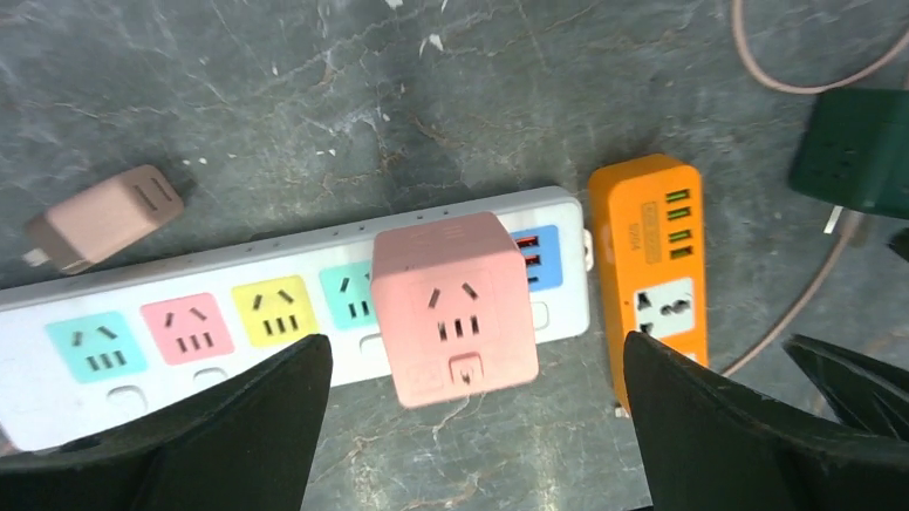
Gripper shoves the green adapter near 882,158 sideways, camera view: which way does it go, right or left?
right
Suppose a half-photo thumbnail must include the orange socket block near 644,190. Which half, right or left, should it show?
right
Where would you grab the green adapter near 882,158, its left or right side, to pull it in toward the middle of the image?
left
If you extend the line from the orange socket block near 644,190 through the pink cube socket adapter near 448,264 beyond the pink cube socket adapter near 448,264, does it keep heading left or right horizontally?
left
If you cut the photo in half but wanted to keep the white power strip near 107,342, which half would you keep, left or right?
left
After turning this image a quarter turn clockwise, is the pink cube socket adapter near 448,264 above or below the white power strip near 107,342?
below
